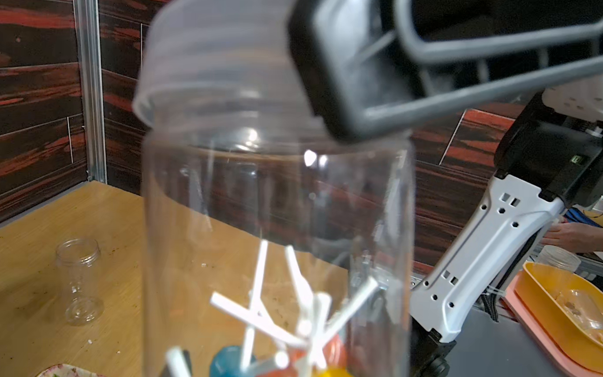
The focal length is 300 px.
What's the camera's distance to the jar near (280, 212), in centimeters?
Answer:
6.5cm
Distance of pixel (167, 299) from the lens, in centimeters?
Answer:
6.5cm
Camera distance of pixel (280, 264), in centimeters?
Answer:
6.7cm
Work out which of pixel (63, 366) and pixel (117, 340) is closer to the camera.
Answer:
Pixel (63, 366)
I'd like the distance from the camera to pixel (57, 296). Answer in centimeters.
Answer:
41.9cm
Find which of pixel (477, 137) and pixel (552, 273) lies farther from the camera.
Answer:
Pixel (552, 273)
Please determine how far apart the jar near (280, 212) and pixel (57, 296) are. Answer in centimeters.
Answer:
54.3cm
